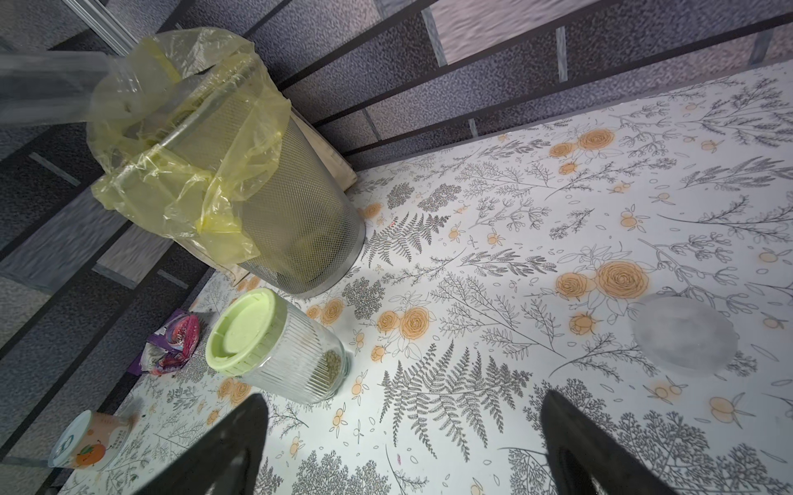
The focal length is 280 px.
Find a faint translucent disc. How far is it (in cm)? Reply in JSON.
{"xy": [682, 334], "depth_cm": 22.2}
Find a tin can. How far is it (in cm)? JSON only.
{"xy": [86, 441], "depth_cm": 44.2}
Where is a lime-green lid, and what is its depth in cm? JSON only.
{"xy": [245, 327], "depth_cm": 27.3}
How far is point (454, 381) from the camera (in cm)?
28.4
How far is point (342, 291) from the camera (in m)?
0.439
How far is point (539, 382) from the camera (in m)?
0.249
